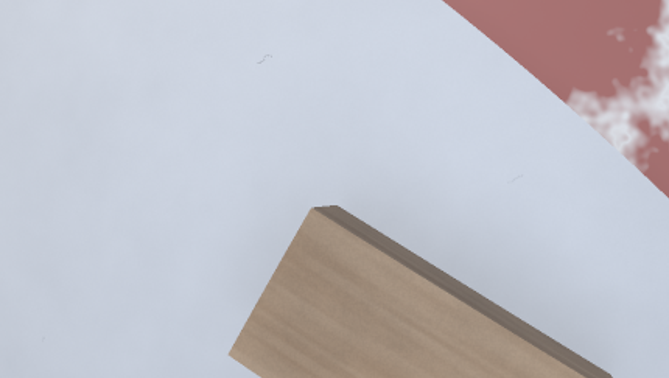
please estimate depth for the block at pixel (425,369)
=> The depth of the block at pixel (425,369) is 19.4 cm.
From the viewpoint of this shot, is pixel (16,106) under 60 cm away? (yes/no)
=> Yes.
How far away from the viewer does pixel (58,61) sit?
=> The estimated depth of pixel (58,61) from the camera is 26.4 cm.
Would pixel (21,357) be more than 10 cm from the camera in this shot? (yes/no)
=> Yes.
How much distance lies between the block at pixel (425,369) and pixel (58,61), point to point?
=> The estimated distance from pixel (58,61) to the block at pixel (425,369) is 19.8 cm.
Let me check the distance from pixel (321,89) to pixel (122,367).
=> As the crow flies, pixel (321,89) to pixel (122,367) is 14.0 cm.
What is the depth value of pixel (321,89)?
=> The depth of pixel (321,89) is 23.7 cm.
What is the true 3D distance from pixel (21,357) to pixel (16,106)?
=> distance from pixel (21,357) to pixel (16,106) is roughly 11.2 cm
